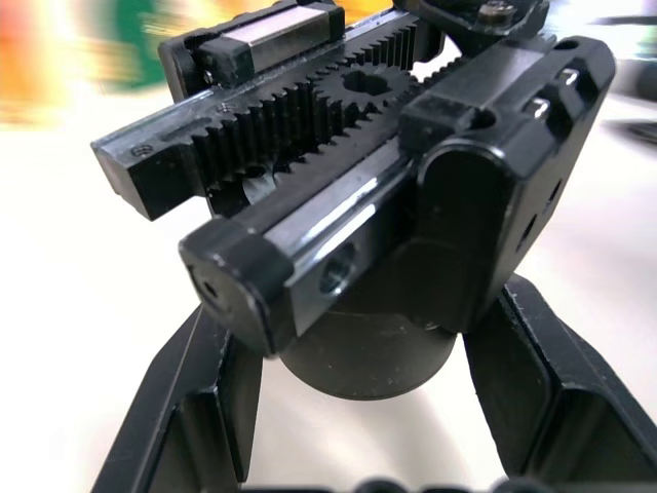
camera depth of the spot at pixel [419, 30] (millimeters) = 79
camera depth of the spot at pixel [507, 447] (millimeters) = 69
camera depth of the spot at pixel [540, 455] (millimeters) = 63
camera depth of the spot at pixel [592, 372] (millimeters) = 59
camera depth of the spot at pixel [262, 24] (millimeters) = 70
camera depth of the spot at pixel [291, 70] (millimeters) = 69
